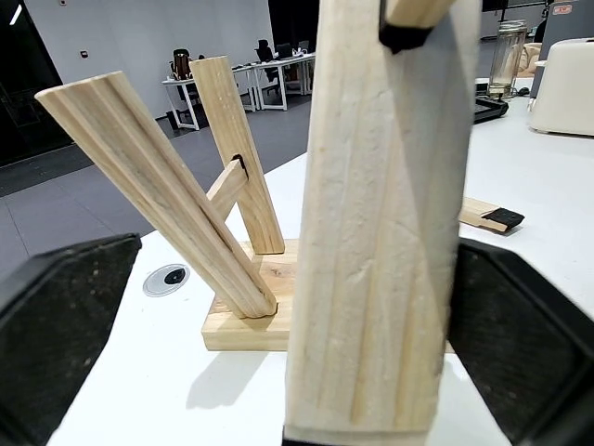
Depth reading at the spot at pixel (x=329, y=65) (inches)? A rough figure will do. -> 3in
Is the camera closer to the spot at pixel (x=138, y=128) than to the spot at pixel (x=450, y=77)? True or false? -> False
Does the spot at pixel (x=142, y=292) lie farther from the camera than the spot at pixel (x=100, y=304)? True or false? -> True
